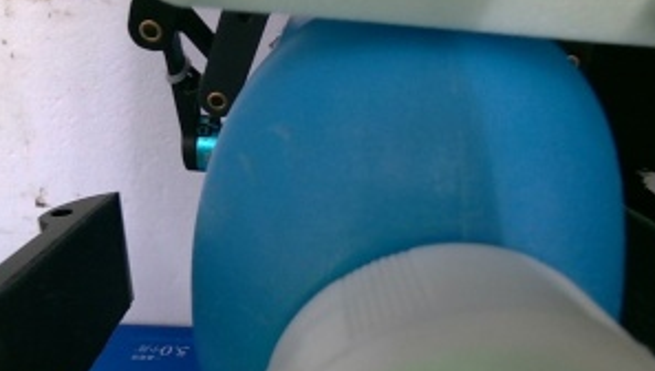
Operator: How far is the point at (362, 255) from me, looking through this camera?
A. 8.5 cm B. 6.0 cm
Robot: B. 6.0 cm
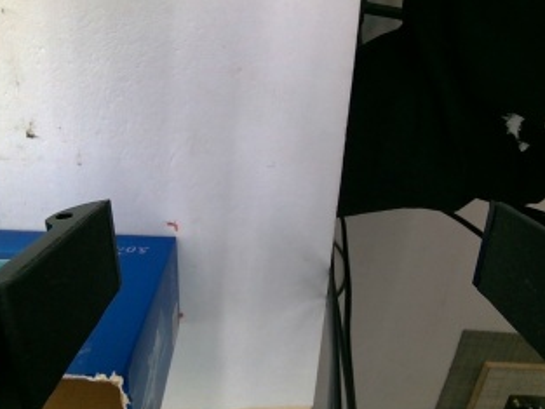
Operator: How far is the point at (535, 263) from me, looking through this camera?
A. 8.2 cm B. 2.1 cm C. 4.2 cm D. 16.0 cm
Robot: A. 8.2 cm
